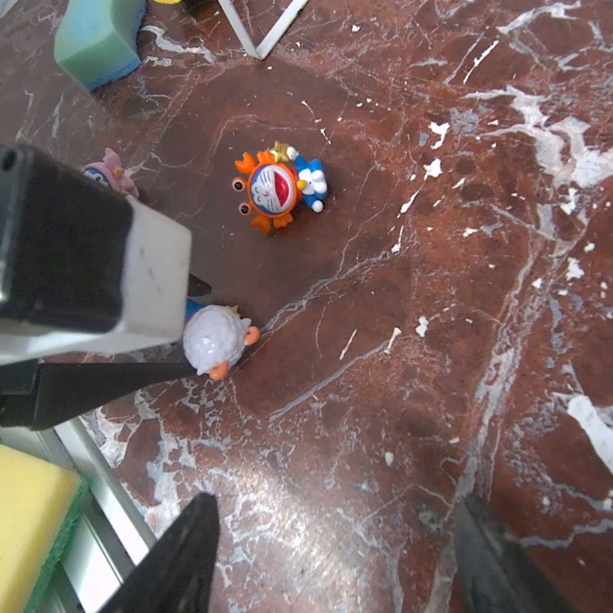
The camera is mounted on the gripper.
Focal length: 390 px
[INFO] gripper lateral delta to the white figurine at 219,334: Left: 5.0 cm.
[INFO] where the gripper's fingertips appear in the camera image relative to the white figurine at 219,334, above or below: Below.
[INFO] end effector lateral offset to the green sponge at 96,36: Left: 18.4 cm.
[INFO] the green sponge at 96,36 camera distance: 31.5 cm.
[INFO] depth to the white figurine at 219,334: 18.3 cm.
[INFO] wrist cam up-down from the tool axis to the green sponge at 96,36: Up: 11.4 cm.
